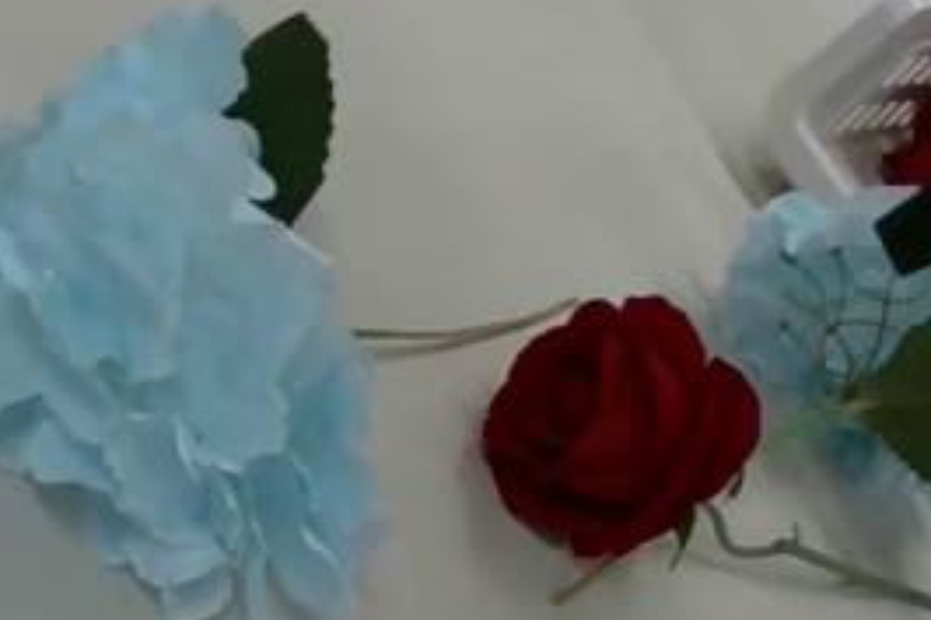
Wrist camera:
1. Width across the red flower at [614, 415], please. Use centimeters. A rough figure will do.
9 cm.
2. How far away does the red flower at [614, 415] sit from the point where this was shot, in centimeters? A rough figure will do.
44 cm.
